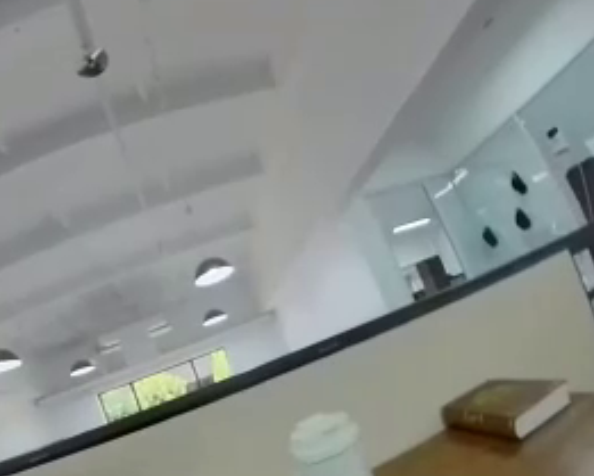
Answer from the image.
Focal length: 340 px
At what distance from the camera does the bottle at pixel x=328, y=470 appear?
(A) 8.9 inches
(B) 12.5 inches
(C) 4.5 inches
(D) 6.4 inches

B

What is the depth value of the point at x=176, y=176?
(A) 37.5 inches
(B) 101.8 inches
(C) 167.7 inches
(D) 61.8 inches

C

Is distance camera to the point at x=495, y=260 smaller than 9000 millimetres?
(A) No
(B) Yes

B

